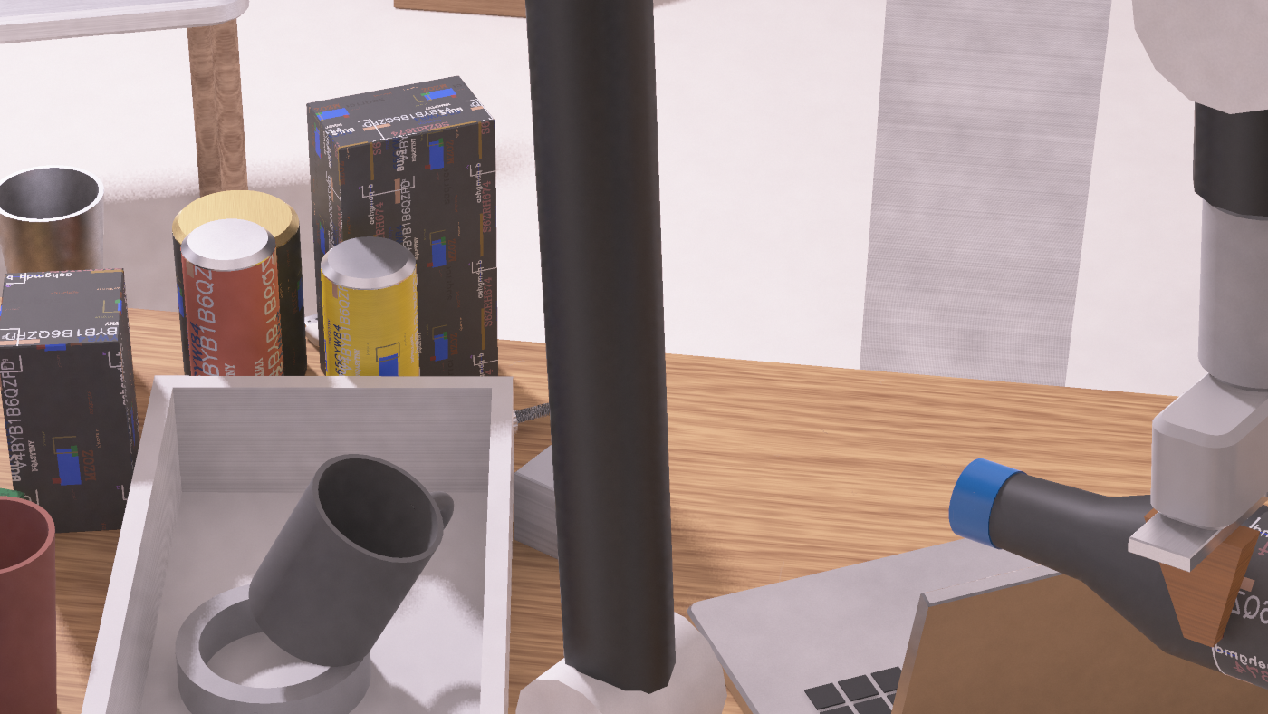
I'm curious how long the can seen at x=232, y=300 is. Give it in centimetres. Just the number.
9

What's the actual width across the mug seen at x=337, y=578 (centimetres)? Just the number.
7

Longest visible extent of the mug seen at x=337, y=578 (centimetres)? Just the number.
11

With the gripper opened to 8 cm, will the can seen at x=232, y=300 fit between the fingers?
yes

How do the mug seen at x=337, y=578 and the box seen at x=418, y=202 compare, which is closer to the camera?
mug

